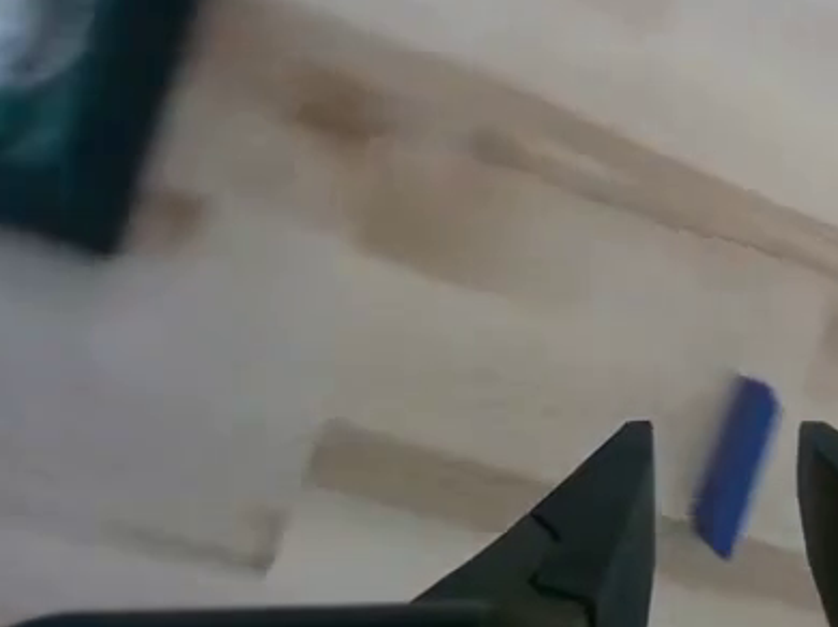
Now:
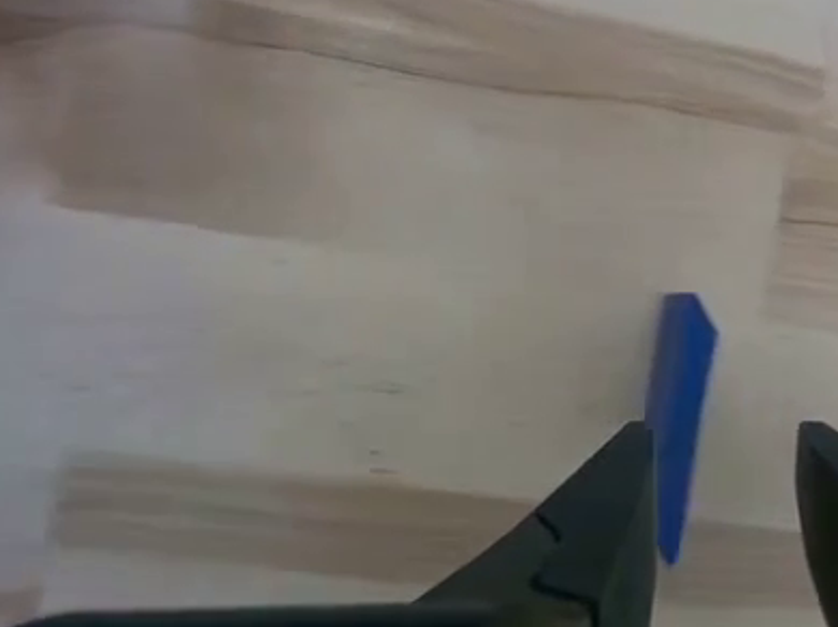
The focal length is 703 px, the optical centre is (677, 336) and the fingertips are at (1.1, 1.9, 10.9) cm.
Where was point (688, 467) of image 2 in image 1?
[744, 498]
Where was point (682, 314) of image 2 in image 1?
[750, 389]
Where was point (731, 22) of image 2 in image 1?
[809, 199]
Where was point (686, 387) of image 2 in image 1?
[749, 438]
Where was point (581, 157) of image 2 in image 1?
[698, 274]
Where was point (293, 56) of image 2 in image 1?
[522, 176]
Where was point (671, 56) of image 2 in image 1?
[767, 216]
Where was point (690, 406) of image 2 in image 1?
[751, 453]
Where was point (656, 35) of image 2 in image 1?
[759, 200]
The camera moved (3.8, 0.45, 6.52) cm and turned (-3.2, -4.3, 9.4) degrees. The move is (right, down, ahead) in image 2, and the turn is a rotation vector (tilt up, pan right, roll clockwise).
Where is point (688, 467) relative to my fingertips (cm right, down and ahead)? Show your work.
Same point in image 1: (744, 498)
Lens distortion: small
With the camera's turn undone = (744, 498) rotated by (3.2, 4.3, -9.4) degrees = (819, 441)
Disparity in x = 819 - 688 = 131 px
Pixels from centre = 819 - 677 = 142 px
Depth = (focal length * move right - pixels from centre * move ahead) / disparity = (703 * 3.8 - 142 * 6.52) / 131 = (2671.4 - 925.84) / 131 = 1745.56 / 131 = 13.3 cm
Right of the camera = (x - centre x) * depth / focal length = (688 - 677) * 13.3 / 703 = 0.2 cm
Down from the camera = (y - centre y) * depth / focal length = (467 - 336) * 13.3 / 703 = 2.5 cm
From the fingertips = (right, down, depth) - fingertips = (0.2, 2.5, 13.3) - (1.1, 1.9, 10.9) = (-0.9, 0.6, 2.4) cm
If I closed now, would that point be between the fingertips? no
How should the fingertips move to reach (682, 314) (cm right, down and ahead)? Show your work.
Same point in image 1: (750, 389)
Lens distortion: small
With the camera's turn undone = (750, 389) rotated by (3.2, 4.3, -9.4) degrees = (808, 333)
Disparity in x = 808 - 682 = 126 px
Pixels from centre = 808 - 677 = 131 px
Depth = (focal length * move right - pixels from centre * move ahead) / disparity = (703 * 3.8 - 131 * 6.52) / 126 = (2671.4 - 854.12) / 126 = 1817.28 / 126 = 14.4 cm
Right of the camera = (x - centre x) * depth / focal length = (682 - 677) * 14.4 / 703 = 0.1 cm
Down from the camera = (y - centre y) * depth / focal length = (314 - 336) * 14.4 / 703 = -0.5 cm
From the fingertips = (right, down, depth) - fingertips = (0.1, -0.5, 14.4) - (1.1, 1.9, 10.9) = (-1.0, -2.4, 3.5) cm
If I closed now, would that point be between the fingertips? no
